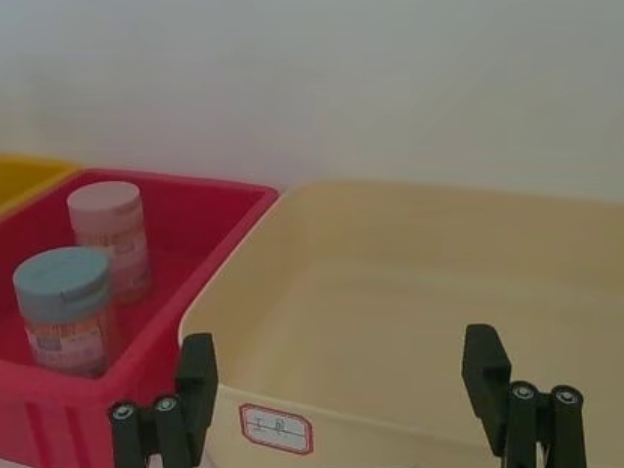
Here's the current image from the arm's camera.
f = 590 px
If you measured from the camera, would the spot at (x=427, y=85) or the small label located at (x=275, y=429) be closer?
The small label located at (x=275, y=429)
how much farther is the spot at (x=342, y=150) compared to the spot at (x=15, y=461)
I need it in cm.
14.8cm
hey which is further back, the spot at (x=588, y=94) or the spot at (x=419, y=258)
The spot at (x=419, y=258)
Tell me how far into the scene the spot at (x=587, y=352) sits, measured from the camera. I need it in cm.
38.7cm
I'm wondering how far the spot at (x=419, y=258) is from the small label located at (x=275, y=429). I need it in cm.
26.0cm
